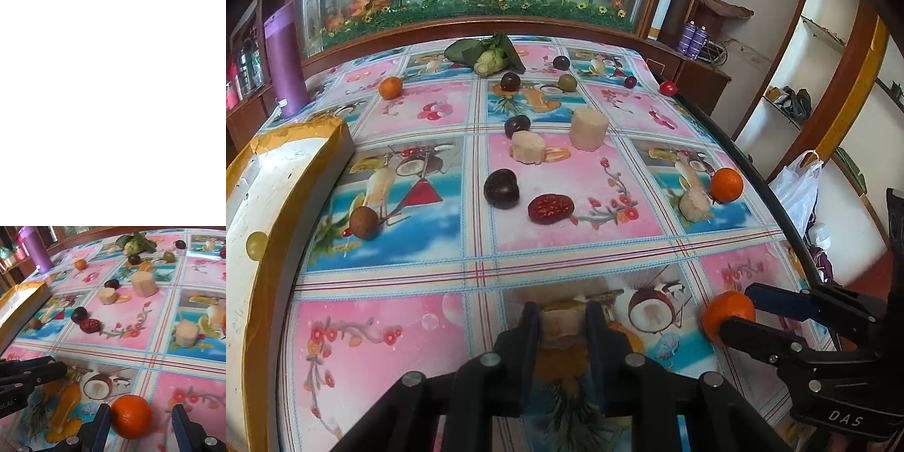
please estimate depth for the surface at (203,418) 11.3 centimetres.
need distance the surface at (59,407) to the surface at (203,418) 14.3 centimetres.
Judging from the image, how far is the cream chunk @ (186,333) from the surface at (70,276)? 37.2 centimetres.
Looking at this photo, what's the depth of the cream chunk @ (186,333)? 15.8 centimetres.
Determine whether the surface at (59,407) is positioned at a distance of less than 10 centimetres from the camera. No.
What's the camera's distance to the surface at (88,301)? 29.5 centimetres.
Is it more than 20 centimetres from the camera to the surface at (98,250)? Yes.
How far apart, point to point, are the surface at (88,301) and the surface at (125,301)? 7.2 centimetres.
